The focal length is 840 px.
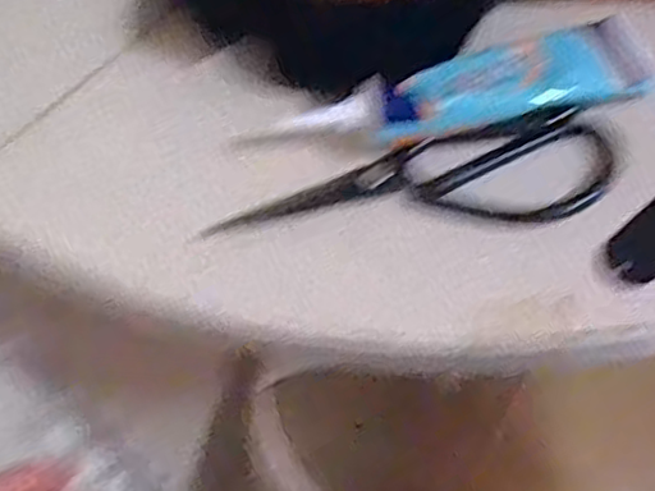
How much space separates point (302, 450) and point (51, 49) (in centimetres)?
40.8

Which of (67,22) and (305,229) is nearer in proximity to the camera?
(305,229)

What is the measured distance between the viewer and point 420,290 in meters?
0.370

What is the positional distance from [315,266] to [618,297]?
13.4cm

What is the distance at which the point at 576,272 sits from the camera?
364mm

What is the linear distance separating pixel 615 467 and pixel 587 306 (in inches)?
16.61

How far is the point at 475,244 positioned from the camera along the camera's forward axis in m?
0.380

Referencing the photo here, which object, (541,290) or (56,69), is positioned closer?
(541,290)

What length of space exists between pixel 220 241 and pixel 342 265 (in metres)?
0.055

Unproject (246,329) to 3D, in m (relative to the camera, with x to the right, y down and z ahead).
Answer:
(-0.032, 0.034, 0.360)

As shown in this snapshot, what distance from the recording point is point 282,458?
71.6cm

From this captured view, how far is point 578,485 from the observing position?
0.717 meters

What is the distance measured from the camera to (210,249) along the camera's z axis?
37.7 centimetres

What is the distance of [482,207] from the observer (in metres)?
0.386

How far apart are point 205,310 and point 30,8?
0.179 metres

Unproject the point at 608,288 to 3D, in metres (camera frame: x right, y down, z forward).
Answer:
(0.123, 0.019, 0.358)

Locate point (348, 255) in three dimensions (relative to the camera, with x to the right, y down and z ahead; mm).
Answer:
(11, 4, 381)

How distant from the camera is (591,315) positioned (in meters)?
0.353

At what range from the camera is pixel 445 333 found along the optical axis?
35.6 centimetres

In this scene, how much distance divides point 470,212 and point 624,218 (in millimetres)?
71
